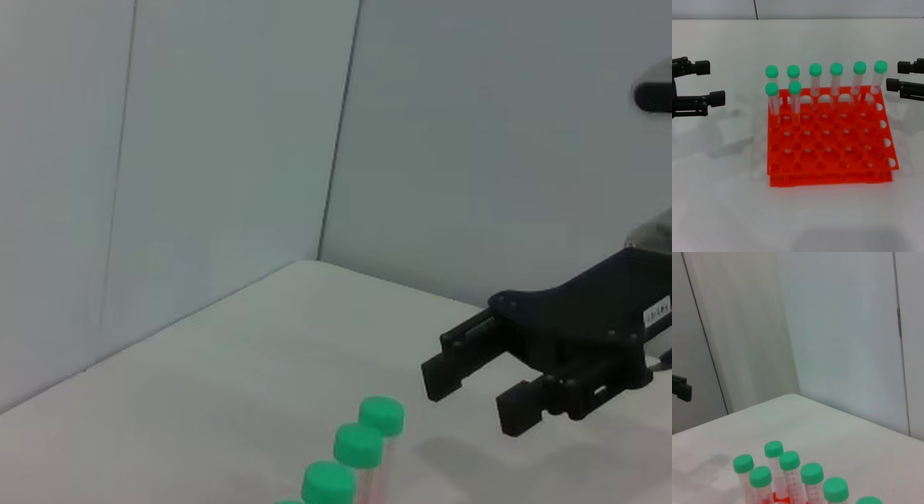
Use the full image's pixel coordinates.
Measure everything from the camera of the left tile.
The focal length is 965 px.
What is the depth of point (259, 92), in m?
0.85
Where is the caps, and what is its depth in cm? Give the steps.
Position in the image: (358, 449)
Opposite edges: (334, 442), (382, 450)
Apparent size = √((382 - 334)² + (450 - 442)²) = 49 px
Real size ≈ 2.1 cm
Depth = focal length · real size / apparent size = 965 · 2.1 / 49 = 41.4 cm
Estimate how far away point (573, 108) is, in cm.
92.6
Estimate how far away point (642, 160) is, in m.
0.90
